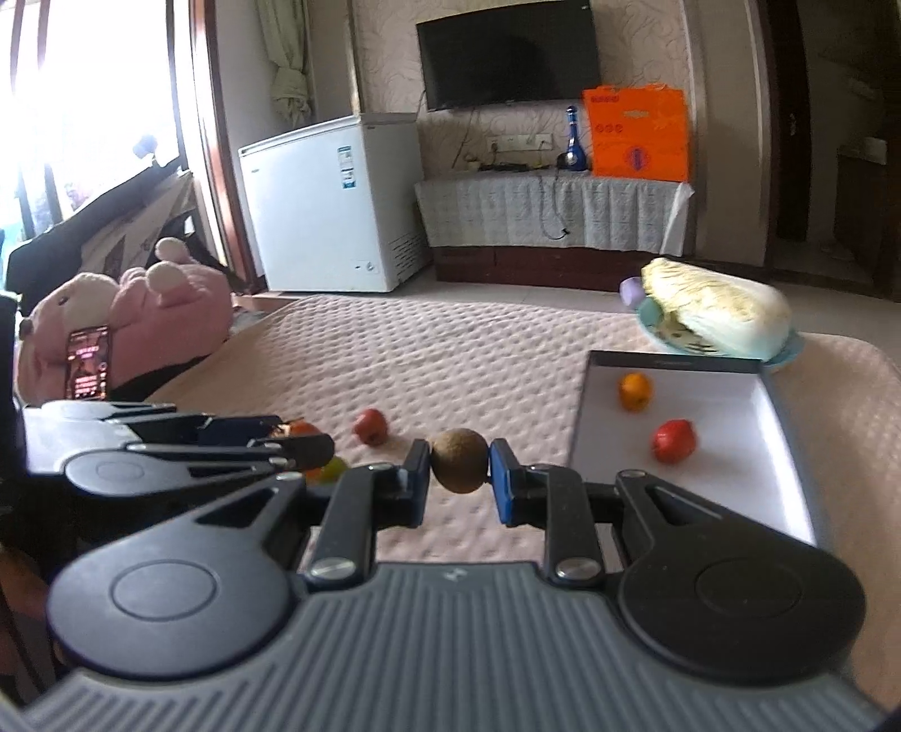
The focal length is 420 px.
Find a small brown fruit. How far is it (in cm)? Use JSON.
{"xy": [458, 451], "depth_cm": 13.4}
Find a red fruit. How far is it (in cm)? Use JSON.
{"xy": [674, 443], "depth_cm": 27.2}
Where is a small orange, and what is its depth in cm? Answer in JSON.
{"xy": [636, 389], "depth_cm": 33.8}
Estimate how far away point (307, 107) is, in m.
2.23
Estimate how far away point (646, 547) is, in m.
0.06
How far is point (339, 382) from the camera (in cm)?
45.8
